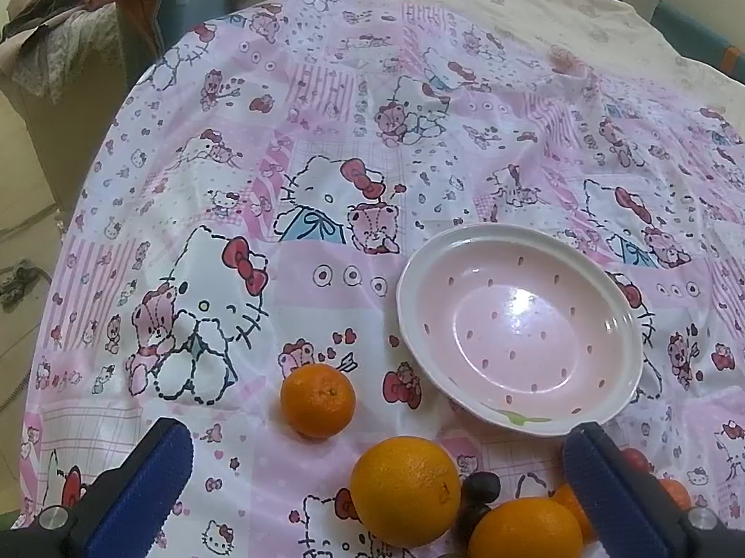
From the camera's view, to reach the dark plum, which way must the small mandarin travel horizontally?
right
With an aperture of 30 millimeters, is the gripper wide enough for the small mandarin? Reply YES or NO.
NO
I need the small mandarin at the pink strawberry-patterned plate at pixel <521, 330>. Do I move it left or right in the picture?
right
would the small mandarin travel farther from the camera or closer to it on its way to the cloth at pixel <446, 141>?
farther
